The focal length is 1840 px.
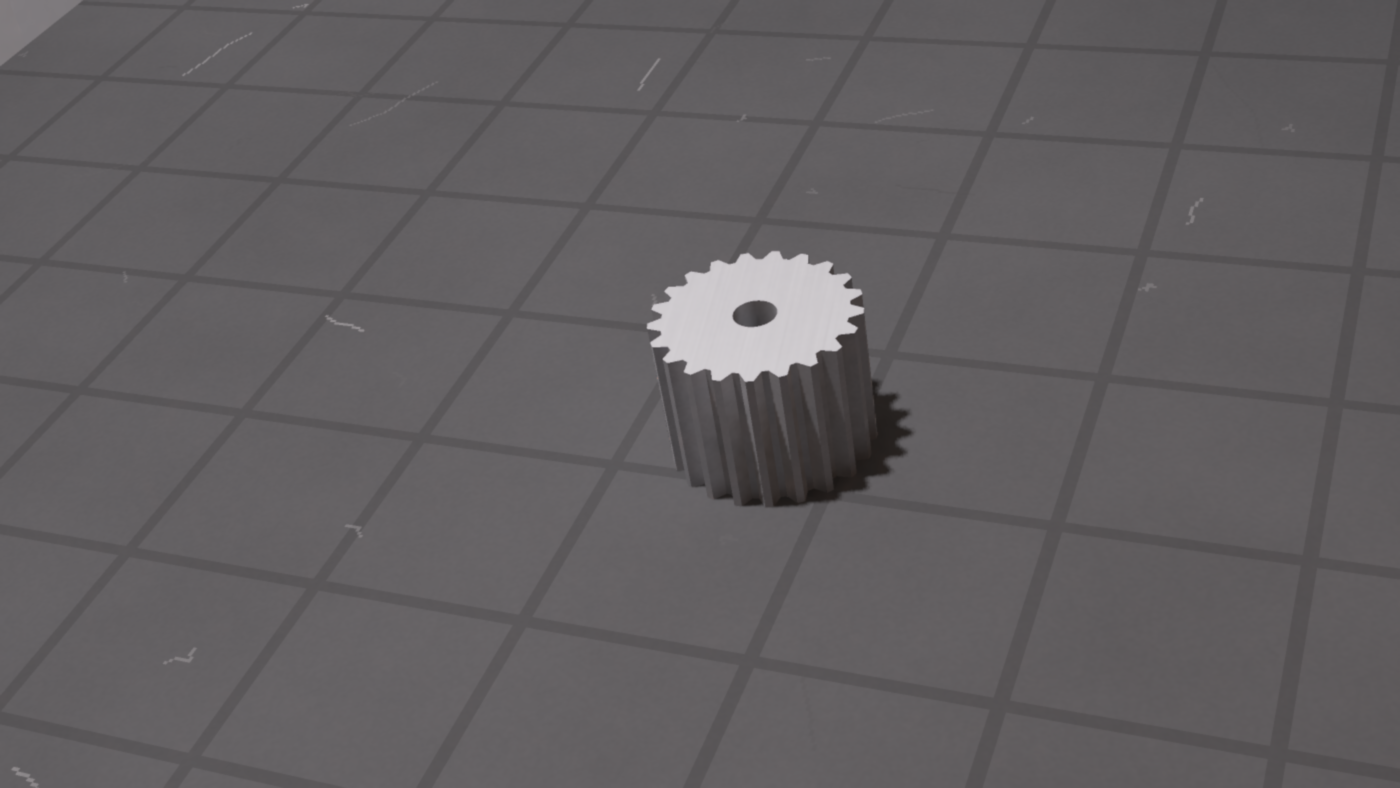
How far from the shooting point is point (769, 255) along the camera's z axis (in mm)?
252

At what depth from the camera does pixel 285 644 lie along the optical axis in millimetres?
236

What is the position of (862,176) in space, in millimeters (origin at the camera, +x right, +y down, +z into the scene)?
(27, -36, 305)

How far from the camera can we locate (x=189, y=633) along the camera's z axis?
0.241m

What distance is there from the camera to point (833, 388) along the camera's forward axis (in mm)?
237

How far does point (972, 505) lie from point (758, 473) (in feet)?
0.092

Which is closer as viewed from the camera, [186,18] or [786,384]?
[786,384]

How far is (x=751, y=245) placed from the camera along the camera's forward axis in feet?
0.962

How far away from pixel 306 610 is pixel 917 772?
0.279 ft

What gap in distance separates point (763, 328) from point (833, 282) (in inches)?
0.51

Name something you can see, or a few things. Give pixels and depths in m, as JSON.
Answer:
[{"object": "gear", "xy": [765, 377], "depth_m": 0.232}]

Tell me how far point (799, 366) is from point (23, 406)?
5.14 inches

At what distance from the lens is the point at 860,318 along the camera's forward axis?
23.9 centimetres

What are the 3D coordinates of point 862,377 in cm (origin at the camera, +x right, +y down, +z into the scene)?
(2.1, -0.2, 24.1)

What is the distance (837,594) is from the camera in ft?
0.752

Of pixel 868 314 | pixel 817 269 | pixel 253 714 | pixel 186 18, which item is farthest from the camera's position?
pixel 186 18

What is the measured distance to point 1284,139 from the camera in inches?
11.62

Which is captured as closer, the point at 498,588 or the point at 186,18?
the point at 498,588
